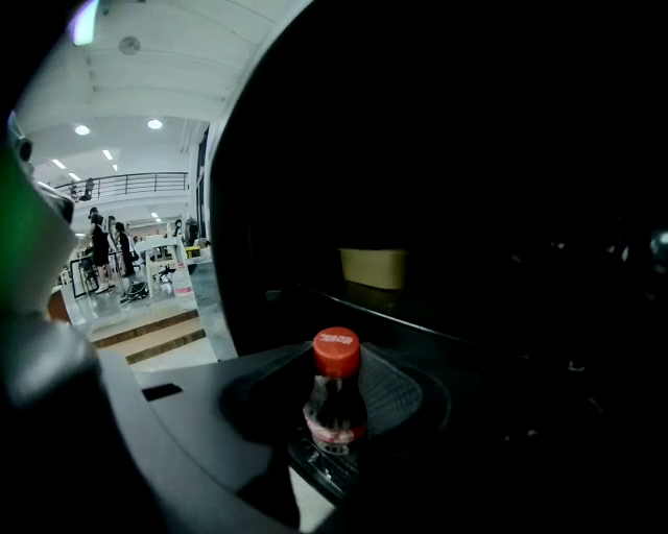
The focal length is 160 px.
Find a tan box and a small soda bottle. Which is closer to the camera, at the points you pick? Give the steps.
Tan box: at (375, 268), depth ≈ 18.2 cm
Small soda bottle: at (337, 359), depth ≈ 9.0 cm
Depths: 9.0 < 18.2
Answer: small soda bottle
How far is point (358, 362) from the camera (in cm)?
9.3
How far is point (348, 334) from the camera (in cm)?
10.2
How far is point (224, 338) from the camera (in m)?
1.02
